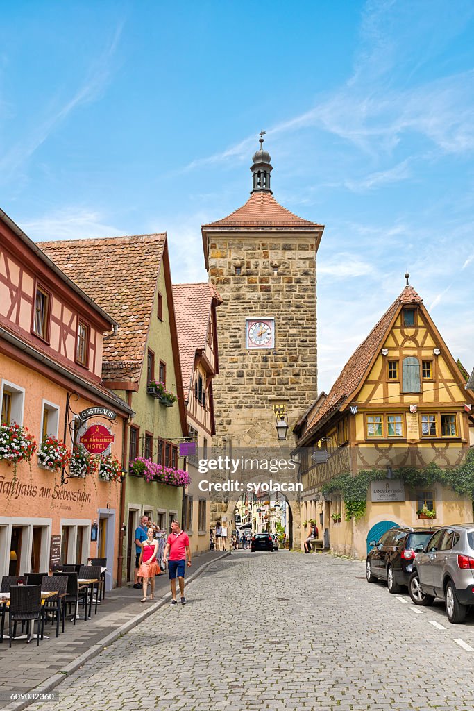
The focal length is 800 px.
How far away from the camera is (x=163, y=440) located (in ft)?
84.2

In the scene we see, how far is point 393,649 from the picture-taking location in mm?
9984

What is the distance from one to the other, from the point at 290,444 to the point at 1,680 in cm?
3828

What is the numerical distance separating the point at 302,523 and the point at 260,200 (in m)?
20.7

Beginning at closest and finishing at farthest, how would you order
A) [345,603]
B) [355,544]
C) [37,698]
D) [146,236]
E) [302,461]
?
[37,698]
[345,603]
[146,236]
[355,544]
[302,461]

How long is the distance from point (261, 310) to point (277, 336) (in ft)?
6.04

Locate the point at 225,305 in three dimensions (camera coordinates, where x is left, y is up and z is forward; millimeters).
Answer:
(687, 2889, 46812)

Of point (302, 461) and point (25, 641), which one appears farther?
point (302, 461)

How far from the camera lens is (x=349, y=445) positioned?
30.7m

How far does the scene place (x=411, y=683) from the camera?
7898 mm

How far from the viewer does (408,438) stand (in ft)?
99.9

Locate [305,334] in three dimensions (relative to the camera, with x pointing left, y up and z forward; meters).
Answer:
(-3.95, 1.22, 46.28)

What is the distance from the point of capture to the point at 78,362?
18.1m

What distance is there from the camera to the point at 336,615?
1356cm

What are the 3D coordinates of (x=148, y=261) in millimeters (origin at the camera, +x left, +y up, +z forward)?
(2665, 2843, 24312)

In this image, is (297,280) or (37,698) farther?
(297,280)

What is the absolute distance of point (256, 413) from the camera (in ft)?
149

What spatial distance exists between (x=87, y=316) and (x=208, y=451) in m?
21.4

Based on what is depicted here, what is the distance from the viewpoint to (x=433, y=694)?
7.43 meters

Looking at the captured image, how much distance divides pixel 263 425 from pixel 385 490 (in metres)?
15.9

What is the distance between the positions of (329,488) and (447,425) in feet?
18.9

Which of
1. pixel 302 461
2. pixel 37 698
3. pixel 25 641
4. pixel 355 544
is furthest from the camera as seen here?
pixel 302 461

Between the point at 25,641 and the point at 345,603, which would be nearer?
the point at 25,641
